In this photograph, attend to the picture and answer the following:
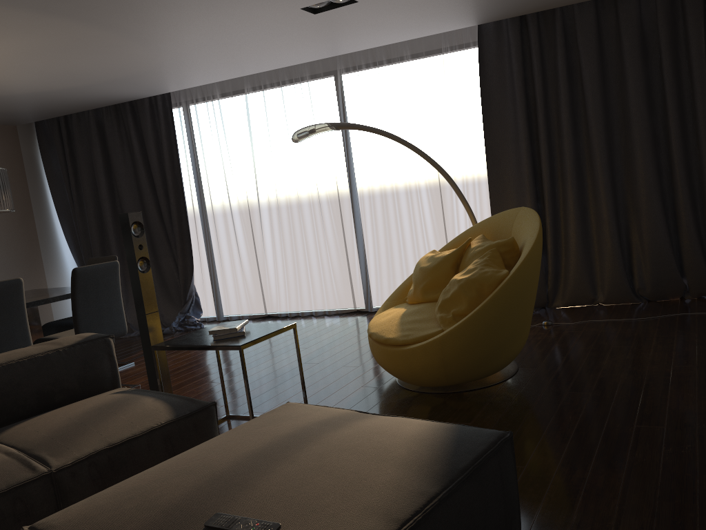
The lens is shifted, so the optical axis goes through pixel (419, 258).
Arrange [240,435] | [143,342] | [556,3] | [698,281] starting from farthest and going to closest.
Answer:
[698,281] → [556,3] → [143,342] → [240,435]

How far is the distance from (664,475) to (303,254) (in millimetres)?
4811

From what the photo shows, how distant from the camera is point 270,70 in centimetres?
576

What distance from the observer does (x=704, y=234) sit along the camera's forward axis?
16.3ft

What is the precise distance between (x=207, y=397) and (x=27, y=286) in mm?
4237

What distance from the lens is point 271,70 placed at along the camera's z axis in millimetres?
6289

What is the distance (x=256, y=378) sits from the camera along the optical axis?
4380 millimetres

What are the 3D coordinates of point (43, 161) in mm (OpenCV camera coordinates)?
(-4482, -1164, 7221)

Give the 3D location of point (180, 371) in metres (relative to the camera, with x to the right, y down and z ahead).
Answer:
(-1.92, 0.90, 4.86)

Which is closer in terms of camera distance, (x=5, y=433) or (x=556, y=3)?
(x=5, y=433)

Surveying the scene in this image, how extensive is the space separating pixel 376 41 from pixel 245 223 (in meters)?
2.59

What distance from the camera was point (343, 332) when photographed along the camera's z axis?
5.54 m

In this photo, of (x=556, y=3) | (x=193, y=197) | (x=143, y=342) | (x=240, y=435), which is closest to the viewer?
(x=240, y=435)

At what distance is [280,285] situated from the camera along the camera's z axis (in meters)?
6.63

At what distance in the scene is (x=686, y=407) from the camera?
9.61ft

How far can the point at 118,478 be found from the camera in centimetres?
227

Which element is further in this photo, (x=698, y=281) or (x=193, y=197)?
(x=193, y=197)

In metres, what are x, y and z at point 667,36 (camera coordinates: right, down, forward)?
(1.92, -1.72, 4.70)

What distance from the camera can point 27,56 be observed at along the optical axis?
4.39 meters

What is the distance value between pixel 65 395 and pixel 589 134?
4.14 meters

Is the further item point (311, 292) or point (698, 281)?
point (311, 292)

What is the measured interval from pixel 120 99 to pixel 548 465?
5735 mm

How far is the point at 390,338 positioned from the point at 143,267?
1468 mm
